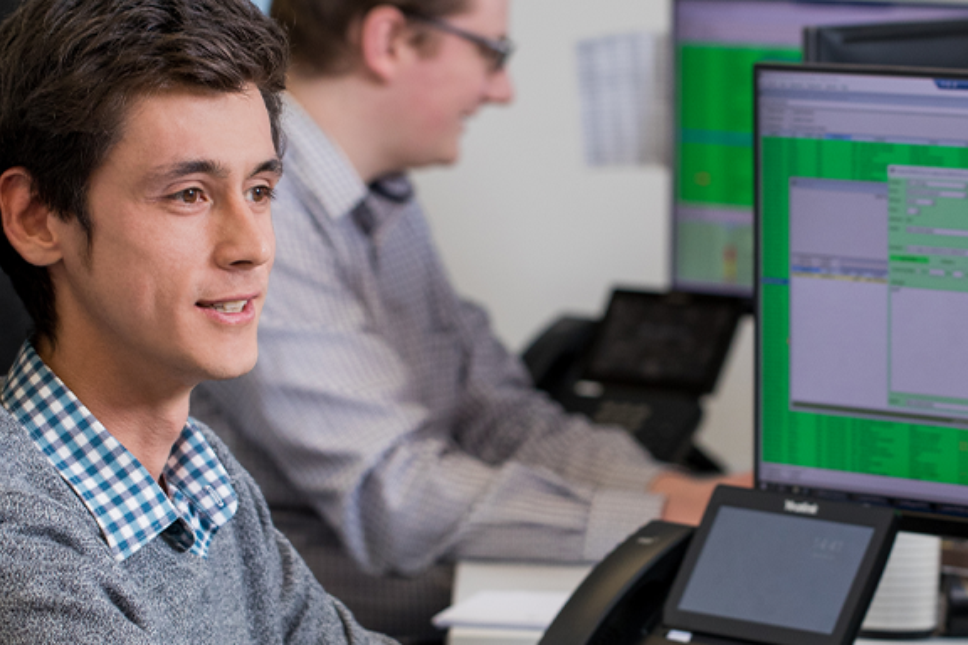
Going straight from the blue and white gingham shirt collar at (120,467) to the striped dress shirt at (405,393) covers 0.78 m.
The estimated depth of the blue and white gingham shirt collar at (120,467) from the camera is 1.50 m.
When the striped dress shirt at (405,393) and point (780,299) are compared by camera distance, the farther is the striped dress shirt at (405,393).
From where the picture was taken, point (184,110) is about 1.53 m away.
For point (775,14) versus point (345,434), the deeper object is point (775,14).
